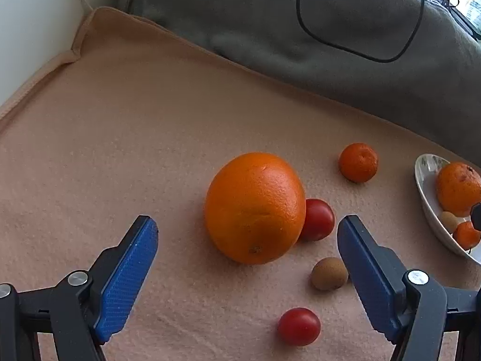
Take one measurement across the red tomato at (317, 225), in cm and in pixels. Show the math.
Real span ≈ 3.1 cm
Endpoints: (315, 241), (322, 200)
Span in pixels = √((322 − 315)² + (241 − 200)²) = 42 px
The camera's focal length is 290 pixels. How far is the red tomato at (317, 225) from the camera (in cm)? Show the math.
Depth = focal length × real span / span in pixels = 290 × 3.1 / 42 = 21.4 cm
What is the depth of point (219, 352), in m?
0.126
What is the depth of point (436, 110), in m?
0.357
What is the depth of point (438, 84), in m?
0.325
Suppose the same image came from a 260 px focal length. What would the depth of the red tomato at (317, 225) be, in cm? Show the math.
Depth = focal length × real span / span in pixels = 260 × 3.1 / 42 = 19.2 cm
